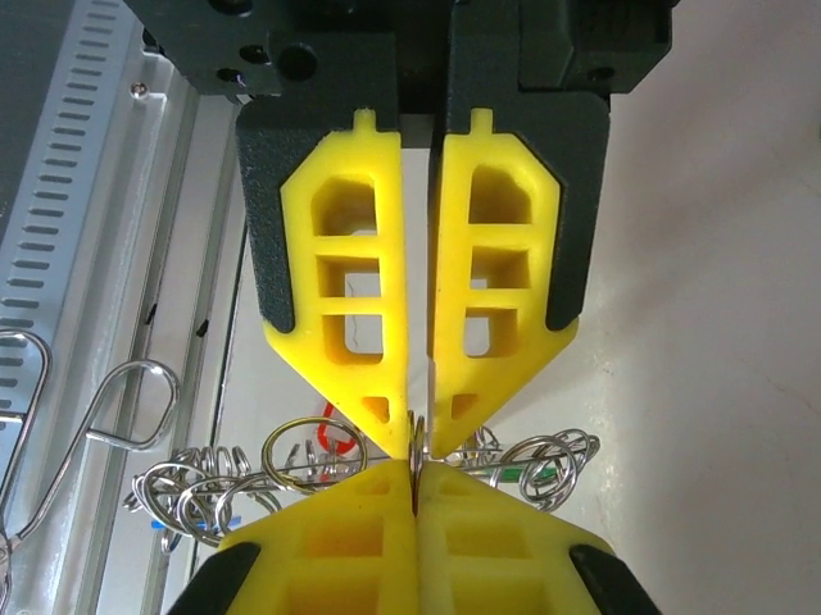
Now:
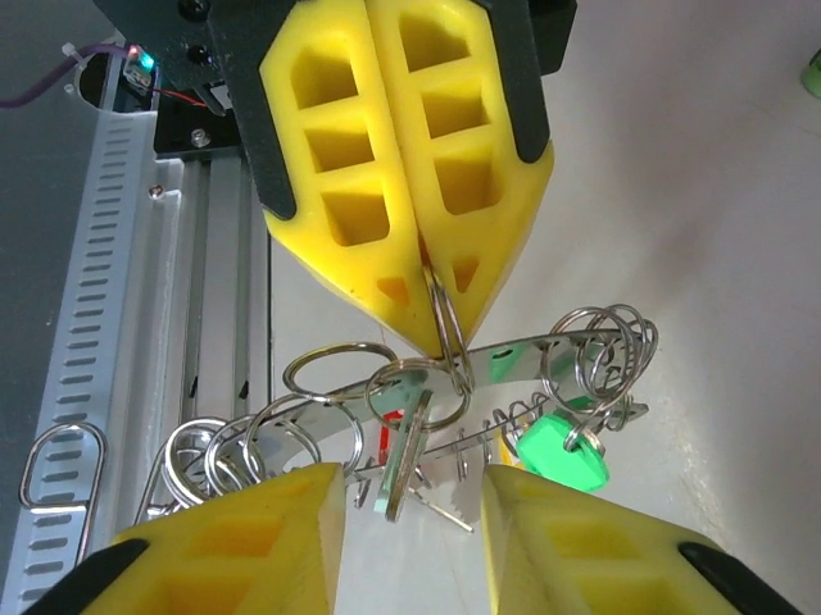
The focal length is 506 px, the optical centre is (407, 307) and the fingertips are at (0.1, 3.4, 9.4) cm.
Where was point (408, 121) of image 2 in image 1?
[449, 266]
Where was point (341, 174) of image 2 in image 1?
[345, 302]
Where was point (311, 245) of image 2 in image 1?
[303, 358]
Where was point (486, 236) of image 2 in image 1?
[492, 381]
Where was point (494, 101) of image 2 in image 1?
[539, 271]
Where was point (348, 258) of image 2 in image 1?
[338, 375]
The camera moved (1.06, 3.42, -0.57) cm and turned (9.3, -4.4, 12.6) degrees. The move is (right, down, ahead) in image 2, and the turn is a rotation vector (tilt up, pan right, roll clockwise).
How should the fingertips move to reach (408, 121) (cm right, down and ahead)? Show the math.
Match in image 1: (449, 266)
Lens distortion: small
Corrected for the turn = (449, 266) rotated by (-9.3, 4.4, -12.6) degrees = (487, 335)
Shift in y = 335 − 121 = 214 px
Pixels from centre = 335 − 307 = 28 px
Depth = (focal length × move down − pixels from centre × move ahead) ÷ shift = (506 × 3.42 − 28 × (-0.57)) ÷ 214 = (1730.52 − (-15.96)) ÷ 214 = 1746.48 ÷ 214 = 8.2 cm
Right of the camera = (x − centre x) × depth ÷ focal length = (408 − 407) × 8.2 ÷ 506 = 0.0 cm
Down from the camera = (y − centre y) × depth ÷ focal length = (121 − 307) × 8.2 ÷ 506 = -3.0 cm
Offset = (right, down, depth) − fingertips = (0.0, -3.0, 8.2) − (0.1, 3.4, 9.4) = (-0.1, -6.4, -1.2) cm
Would closing now pinch that exact spot? no
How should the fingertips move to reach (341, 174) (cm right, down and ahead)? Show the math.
Match in image 1: (345, 302)
Lens distortion: small
Corrected for the turn = (345, 302) rotated by (-9.3, 4.4, -12.6) degrees = (393, 393)
Shift in y = 393 − 174 = 219 px
Pixels from centre = 393 − 307 = 86 px
Depth = (focal length × move down − pixels from centre × move ahead) ÷ shift = (506 × 3.42 − 86 × (-0.57)) ÷ 219 = (1730.52 − (-49.02)) ÷ 219 = 1779.54 ÷ 219 = 8.1 cm
Right of the camera = (x − centre x) × depth ÷ focal length = (341 − 407) × 8.1 ÷ 506 = -1.1 cm
Down from the camera = (y − centre y) × depth ÷ focal length = (174 − 307) × 8.1 ÷ 506 = -2.1 cm
Offset = (right, down, depth) − fingertips = (-1.1, -2.1, 8.1) − (0.1, 3.4, 9.4) = (-1.2, -5.5, -1.3) cm
Would closing now pinch that exact spot? no
